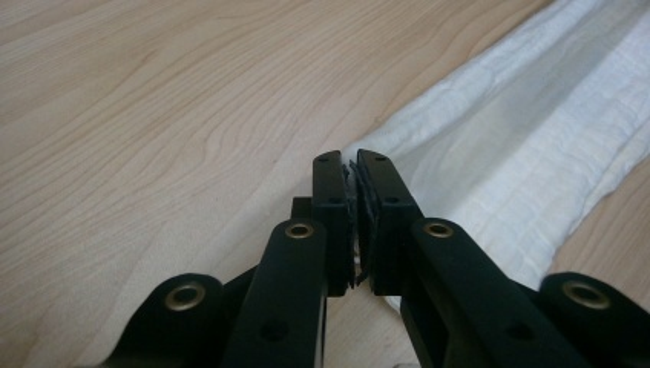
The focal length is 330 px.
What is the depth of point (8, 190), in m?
0.156
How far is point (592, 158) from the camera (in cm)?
18.5
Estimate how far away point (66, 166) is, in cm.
16.3
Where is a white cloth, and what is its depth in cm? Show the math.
Pixel: (520, 140)
Opposite edges: (474, 60), (618, 181)
Size in the image = √((618 - 474)² + (181 - 60)²) = 188 px
Physical size ≈ 10.5 cm
Depth = focal length · physical size / size in the image = 330 · 10.5 / 188 = 18.4 cm
